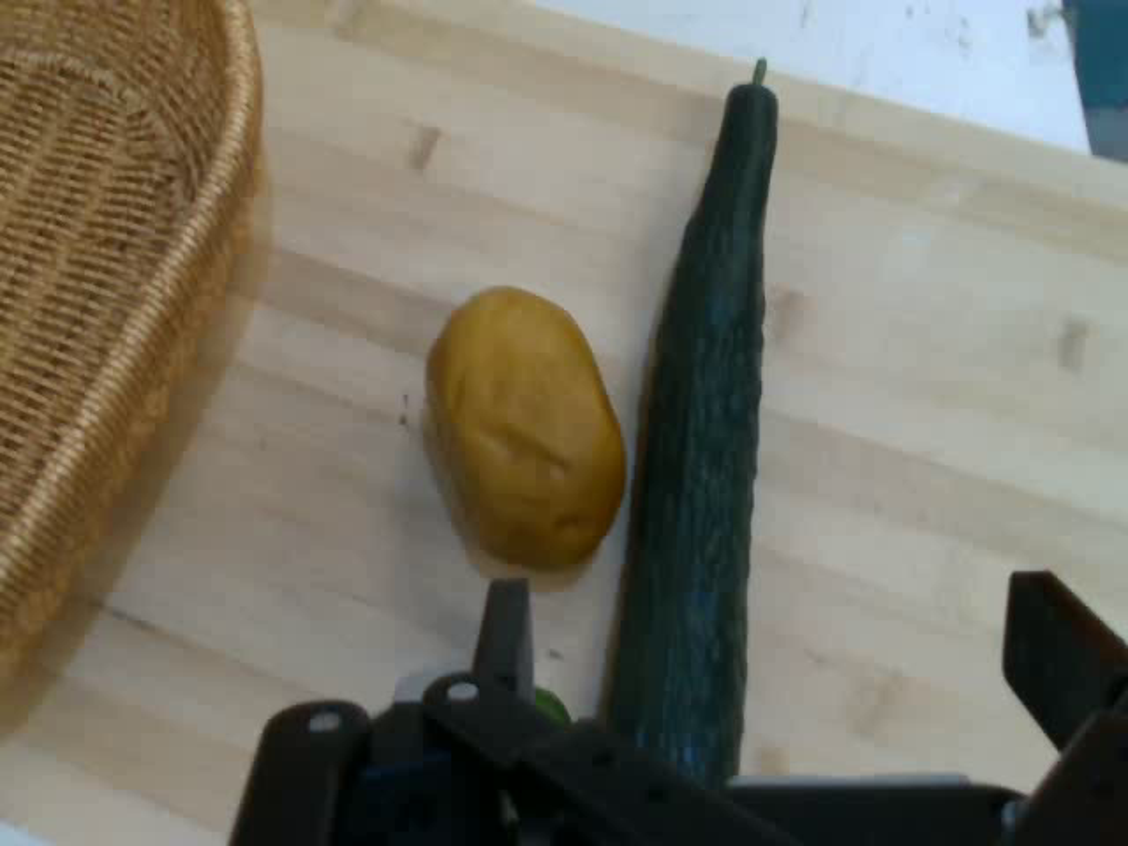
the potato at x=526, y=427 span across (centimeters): 6
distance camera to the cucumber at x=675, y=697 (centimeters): 29
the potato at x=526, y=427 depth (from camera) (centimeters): 31
